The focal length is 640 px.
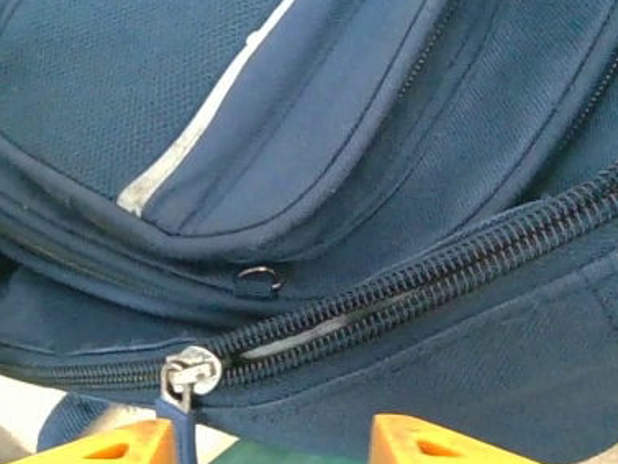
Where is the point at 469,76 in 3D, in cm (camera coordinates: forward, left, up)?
(16.8, -4.2, 4.1)

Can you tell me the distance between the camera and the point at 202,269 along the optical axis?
180 millimetres

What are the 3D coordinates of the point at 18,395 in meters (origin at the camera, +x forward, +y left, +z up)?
(0.245, 0.113, -0.064)

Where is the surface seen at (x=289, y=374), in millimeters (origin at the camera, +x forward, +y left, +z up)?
(147, 5, -33)

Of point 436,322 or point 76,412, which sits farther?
point 76,412

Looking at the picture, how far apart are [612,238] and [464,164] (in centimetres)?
4.2

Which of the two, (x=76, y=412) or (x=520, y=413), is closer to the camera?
(x=520, y=413)

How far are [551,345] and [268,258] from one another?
0.247 feet

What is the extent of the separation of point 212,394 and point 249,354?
13mm

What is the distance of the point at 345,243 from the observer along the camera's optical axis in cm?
18.2

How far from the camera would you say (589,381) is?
0.504 ft

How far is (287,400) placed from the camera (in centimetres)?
14.9

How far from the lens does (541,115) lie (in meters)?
0.16

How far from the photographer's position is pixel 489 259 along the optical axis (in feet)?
0.46

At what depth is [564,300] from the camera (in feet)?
0.47

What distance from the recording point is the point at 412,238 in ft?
0.58

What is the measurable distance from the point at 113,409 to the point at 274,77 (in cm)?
13.4

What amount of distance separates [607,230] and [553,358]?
0.03 m

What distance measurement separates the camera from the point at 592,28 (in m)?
0.16

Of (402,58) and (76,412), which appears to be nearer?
(402,58)

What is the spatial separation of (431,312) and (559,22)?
0.08 metres
